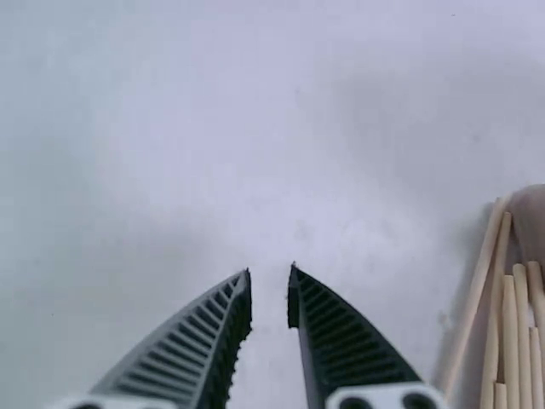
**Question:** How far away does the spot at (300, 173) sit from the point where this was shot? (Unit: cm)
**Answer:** I'd estimate 21.5 cm.

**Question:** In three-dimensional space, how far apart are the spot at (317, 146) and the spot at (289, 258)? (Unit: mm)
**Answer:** roughly 67 mm

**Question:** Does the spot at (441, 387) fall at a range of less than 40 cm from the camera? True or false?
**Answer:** true

